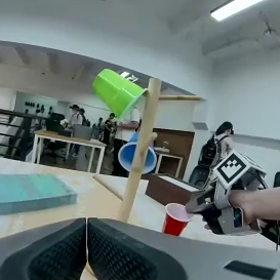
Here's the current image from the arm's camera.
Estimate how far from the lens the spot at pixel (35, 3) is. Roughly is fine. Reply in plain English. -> It's roughly 1.9 metres from the lens.
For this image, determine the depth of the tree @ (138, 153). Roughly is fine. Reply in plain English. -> 0.3 metres from the camera.
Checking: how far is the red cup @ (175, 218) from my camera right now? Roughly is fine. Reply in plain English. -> Maybe 0.4 metres.
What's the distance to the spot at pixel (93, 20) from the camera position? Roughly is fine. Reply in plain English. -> The camera is 2.5 metres from the spot at pixel (93, 20).
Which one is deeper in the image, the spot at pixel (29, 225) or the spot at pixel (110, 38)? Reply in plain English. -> Looks like the spot at pixel (110, 38).
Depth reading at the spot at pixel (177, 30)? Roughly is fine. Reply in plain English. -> 3.2 metres from the camera.
